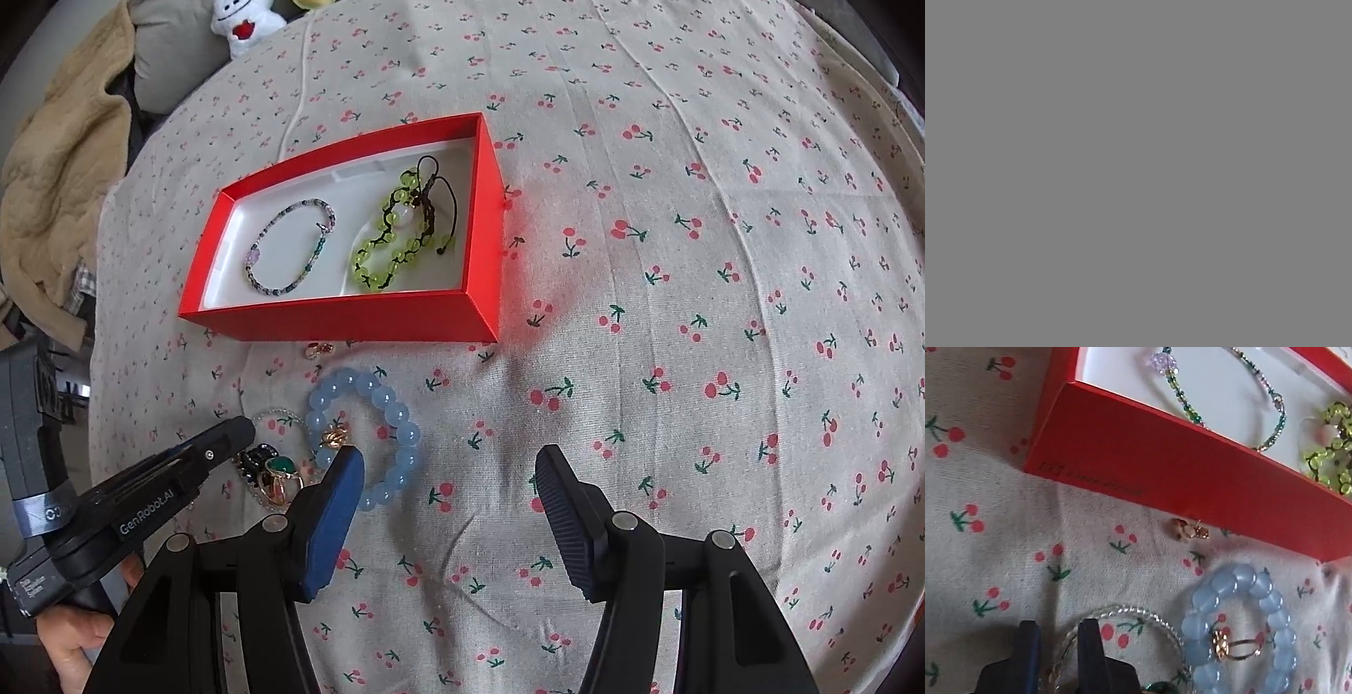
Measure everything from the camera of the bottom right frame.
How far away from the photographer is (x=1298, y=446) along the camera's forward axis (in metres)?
0.161

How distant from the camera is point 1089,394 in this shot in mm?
91

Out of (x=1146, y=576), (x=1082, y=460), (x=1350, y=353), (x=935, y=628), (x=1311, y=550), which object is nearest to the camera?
(x=935, y=628)

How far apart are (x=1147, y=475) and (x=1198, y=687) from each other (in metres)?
0.090

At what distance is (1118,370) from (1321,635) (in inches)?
6.79

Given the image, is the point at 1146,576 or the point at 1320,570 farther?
the point at 1320,570

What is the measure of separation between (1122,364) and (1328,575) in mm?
164

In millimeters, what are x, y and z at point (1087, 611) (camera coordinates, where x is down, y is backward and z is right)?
(32, -130, -18)

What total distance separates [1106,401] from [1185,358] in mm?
66

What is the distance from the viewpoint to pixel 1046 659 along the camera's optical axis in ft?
0.388

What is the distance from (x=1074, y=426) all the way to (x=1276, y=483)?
71 mm

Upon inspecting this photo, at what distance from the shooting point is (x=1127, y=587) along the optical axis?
0.139m

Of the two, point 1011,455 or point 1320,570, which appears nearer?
point 1011,455

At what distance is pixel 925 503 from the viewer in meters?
0.109

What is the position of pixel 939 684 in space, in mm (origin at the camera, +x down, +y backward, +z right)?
(54, -99, -62)

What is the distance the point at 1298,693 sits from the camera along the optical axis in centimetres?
17.0

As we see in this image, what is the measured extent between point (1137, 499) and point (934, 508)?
0.077 m

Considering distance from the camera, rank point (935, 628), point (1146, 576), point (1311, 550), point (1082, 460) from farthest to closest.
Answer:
point (1311, 550)
point (1146, 576)
point (1082, 460)
point (935, 628)

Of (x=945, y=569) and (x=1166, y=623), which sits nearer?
(x=945, y=569)

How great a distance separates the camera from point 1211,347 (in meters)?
0.151

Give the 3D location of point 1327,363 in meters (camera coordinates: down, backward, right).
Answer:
(-0.086, -0.177, 0.110)

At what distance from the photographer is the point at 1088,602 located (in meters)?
0.130

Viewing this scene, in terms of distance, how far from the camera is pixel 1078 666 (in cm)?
9.1
